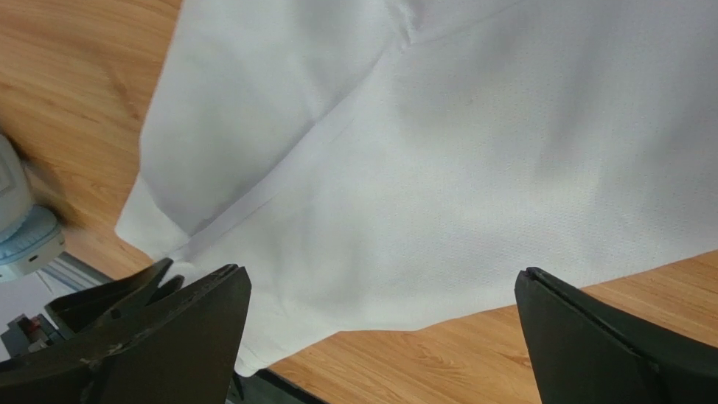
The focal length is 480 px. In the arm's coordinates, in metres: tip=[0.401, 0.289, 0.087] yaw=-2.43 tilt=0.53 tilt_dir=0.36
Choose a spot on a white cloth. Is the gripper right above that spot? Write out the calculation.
White cloth: pixel (441, 120)
Spot straight below the gripper: (462, 163)
Error right in the image ≈ -0.010 m
Error up in the image ≈ 0.018 m
Image right, in the arm's axes = (cos(yaw), sin(yaw)) = (cos(-2.43), sin(-2.43)) = (-0.757, -0.653)
Image up, in the arm's axes = (-sin(yaw), cos(yaw)) = (0.653, -0.757)
Move = error right · image right + error up · image up = -0.010 · (-0.757, -0.653) + 0.018 · (0.653, -0.757) = (0.019, -0.007) m
Goal = tip + move = (0.401, 0.289) + (0.019, -0.007) = (0.420, 0.282) m
Distance to move = √(0.019² + (-0.007)²) = 0.02025 m
Lined up (within 0.02 m)? 0.02025 ≥ 0.02, so no
